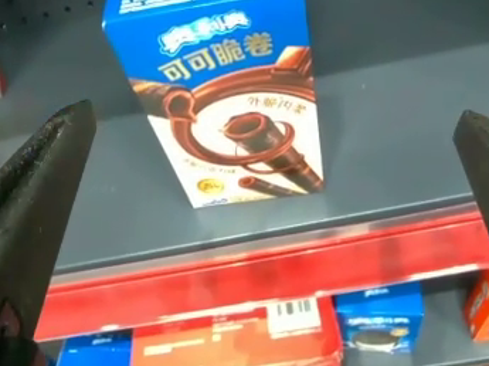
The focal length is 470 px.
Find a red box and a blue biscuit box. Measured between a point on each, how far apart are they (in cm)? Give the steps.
Red box: pixel (271, 345), depth ≈ 51.3 cm
Blue biscuit box: pixel (204, 27), depth ≈ 19.9 cm
Offset in the image plane ≈ 26.8 cm
Depth offset = 51.3 - 19.9 = 31.4 cm
Distance = sqrt(offset in the image plane^2 + depth offset^2) = sqrt(26.8^2 + 31.4^2) = 41.3 cm
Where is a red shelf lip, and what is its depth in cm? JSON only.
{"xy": [289, 267], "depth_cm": 28.9}
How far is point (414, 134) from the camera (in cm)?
31.9
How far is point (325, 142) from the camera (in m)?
0.33
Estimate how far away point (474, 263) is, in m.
0.29
